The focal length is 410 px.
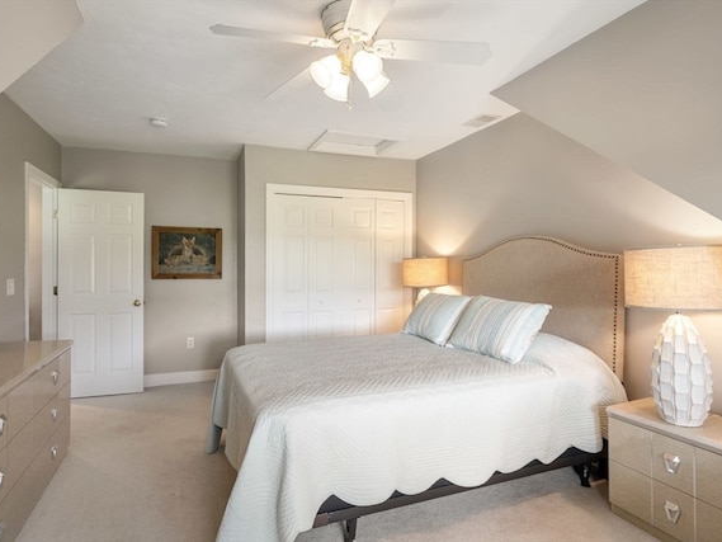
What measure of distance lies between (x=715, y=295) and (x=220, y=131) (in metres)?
3.48

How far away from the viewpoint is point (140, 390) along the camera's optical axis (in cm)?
402

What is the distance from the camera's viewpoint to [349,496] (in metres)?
1.74

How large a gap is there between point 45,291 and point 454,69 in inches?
158

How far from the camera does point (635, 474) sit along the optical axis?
1998mm

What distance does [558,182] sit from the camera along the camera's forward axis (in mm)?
2862

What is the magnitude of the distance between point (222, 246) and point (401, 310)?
2114mm

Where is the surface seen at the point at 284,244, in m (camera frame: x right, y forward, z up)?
(-0.77, 4.08, 0.27)

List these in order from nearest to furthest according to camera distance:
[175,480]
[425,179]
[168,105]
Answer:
1. [175,480]
2. [168,105]
3. [425,179]

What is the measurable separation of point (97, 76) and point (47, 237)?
2.05m

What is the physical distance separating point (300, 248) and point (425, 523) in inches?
108

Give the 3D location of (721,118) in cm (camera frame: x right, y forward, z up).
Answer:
(139, 163, 59)

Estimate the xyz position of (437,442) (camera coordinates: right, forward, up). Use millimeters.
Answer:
(350, 1918, -794)

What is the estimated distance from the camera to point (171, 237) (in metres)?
4.31

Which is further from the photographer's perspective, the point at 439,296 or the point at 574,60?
the point at 439,296

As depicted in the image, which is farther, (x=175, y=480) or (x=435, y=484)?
(x=175, y=480)

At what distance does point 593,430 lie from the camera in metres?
2.28

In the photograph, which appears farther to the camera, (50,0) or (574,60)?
(574,60)

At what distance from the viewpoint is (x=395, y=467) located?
1836 mm

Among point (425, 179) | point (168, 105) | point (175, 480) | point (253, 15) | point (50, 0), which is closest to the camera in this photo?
point (50, 0)

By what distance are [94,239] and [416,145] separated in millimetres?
3255

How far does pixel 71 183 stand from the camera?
3956 mm

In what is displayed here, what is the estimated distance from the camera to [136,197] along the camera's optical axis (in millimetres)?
3993
